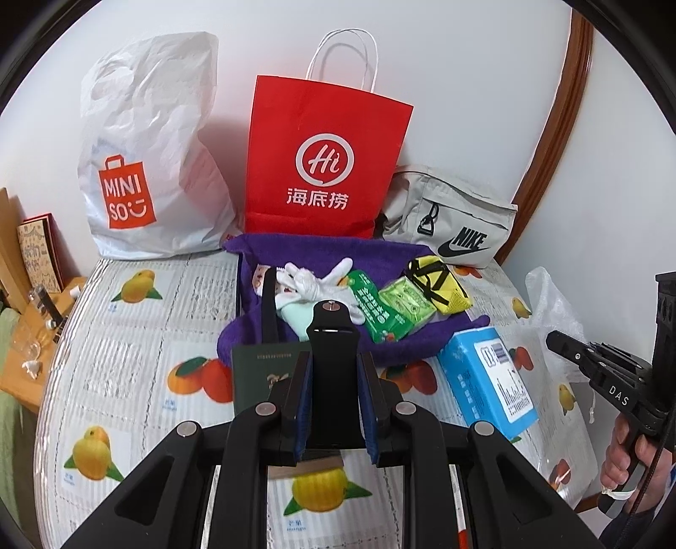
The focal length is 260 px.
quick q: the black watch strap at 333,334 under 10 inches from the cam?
Yes.
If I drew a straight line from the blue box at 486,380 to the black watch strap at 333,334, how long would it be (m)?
0.236
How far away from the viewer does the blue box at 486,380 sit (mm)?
256
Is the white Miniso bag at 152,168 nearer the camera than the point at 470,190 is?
Yes.
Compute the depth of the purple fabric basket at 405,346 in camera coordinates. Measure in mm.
297
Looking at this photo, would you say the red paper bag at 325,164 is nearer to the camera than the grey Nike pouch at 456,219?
Yes.
